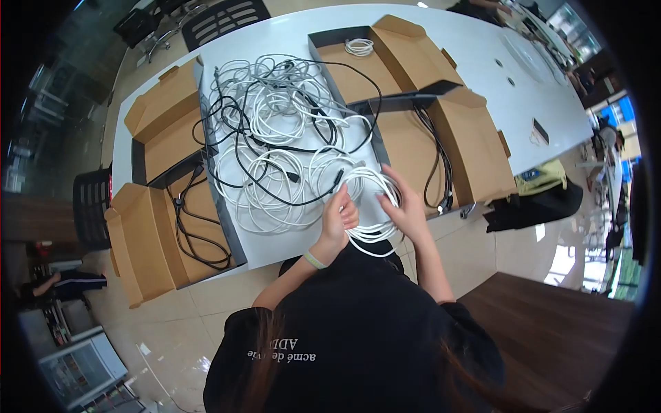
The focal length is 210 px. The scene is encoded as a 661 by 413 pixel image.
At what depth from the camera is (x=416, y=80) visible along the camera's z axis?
1.653ft

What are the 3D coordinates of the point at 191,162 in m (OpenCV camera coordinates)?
(-0.400, -0.150, 0.527)

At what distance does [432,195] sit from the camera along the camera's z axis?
1.809ft

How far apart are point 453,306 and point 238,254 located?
0.54 m

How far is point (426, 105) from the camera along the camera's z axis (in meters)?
0.57

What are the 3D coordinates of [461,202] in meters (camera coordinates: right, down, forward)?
(0.419, -0.030, 0.552)

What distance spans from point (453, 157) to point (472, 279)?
121.5 cm

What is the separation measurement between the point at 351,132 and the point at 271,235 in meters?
0.36

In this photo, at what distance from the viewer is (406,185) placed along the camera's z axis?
1.097ft

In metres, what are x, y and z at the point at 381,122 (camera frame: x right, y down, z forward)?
(0.173, -0.276, 0.593)

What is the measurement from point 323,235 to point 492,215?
1.12m

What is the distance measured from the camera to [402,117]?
582 mm

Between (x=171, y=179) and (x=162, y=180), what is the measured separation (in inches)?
1.29

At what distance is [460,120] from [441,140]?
3.78 inches

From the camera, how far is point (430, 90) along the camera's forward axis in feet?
1.69

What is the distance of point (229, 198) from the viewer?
0.54 m

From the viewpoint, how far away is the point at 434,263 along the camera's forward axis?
343 millimetres

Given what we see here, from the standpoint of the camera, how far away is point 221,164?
0.58 m
